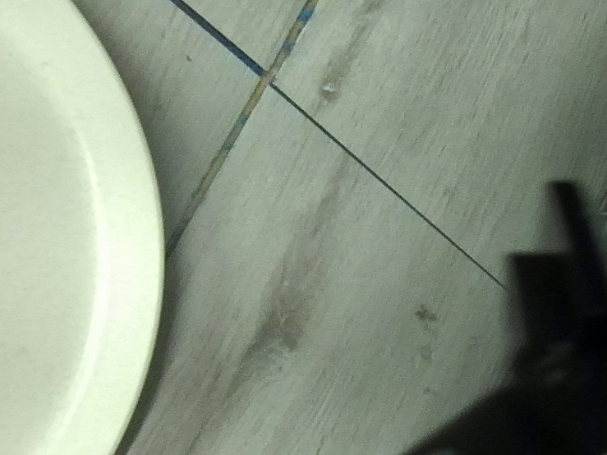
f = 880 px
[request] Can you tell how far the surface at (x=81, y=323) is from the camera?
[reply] approx. 32.4 cm
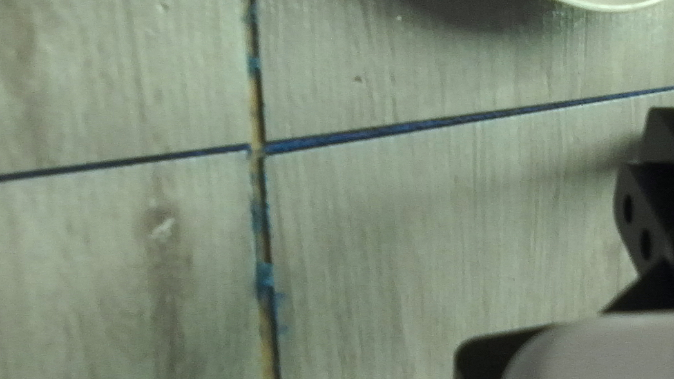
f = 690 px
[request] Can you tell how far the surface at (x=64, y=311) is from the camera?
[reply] approx. 17.0 cm
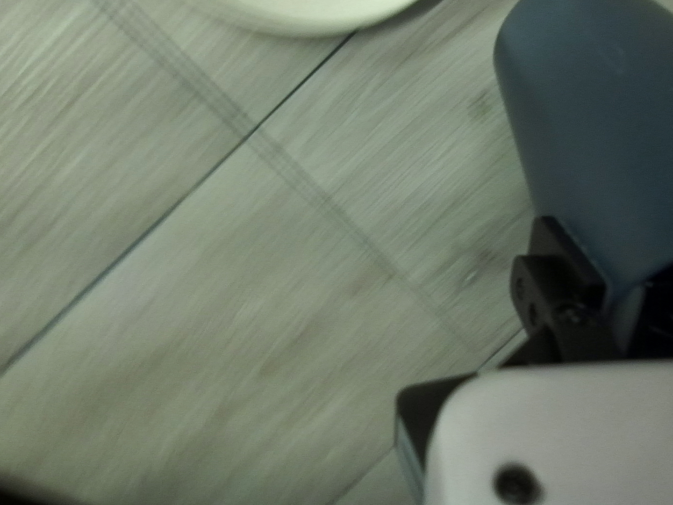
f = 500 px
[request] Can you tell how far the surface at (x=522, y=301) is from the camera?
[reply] approx. 14.2 cm
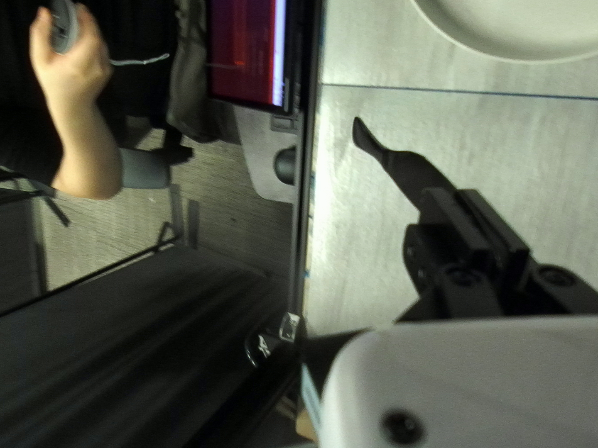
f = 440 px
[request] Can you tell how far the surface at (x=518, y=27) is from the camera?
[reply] approx. 38.4 cm
